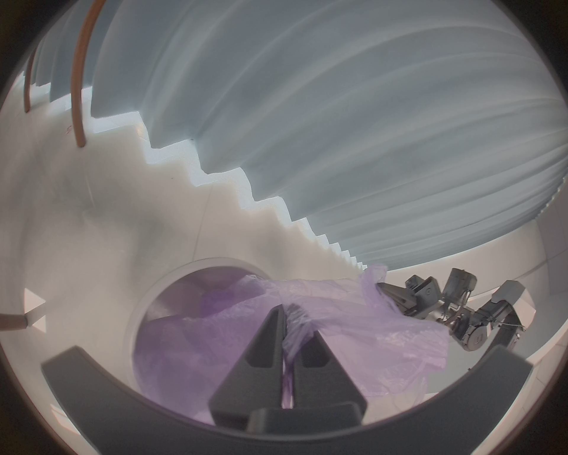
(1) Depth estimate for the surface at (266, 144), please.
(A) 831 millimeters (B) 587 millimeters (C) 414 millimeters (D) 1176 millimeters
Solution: (C)
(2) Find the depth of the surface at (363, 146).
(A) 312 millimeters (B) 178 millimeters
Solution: (A)
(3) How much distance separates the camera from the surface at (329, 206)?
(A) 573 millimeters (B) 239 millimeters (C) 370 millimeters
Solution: (A)
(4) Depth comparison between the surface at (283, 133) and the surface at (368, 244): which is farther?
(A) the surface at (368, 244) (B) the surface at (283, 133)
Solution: (A)
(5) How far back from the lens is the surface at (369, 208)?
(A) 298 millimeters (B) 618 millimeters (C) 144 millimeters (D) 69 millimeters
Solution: (B)
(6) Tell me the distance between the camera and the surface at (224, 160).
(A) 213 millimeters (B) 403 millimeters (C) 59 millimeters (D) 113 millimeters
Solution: (B)
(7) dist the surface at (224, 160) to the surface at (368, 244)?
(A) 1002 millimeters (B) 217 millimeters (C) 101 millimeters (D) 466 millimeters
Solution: (A)
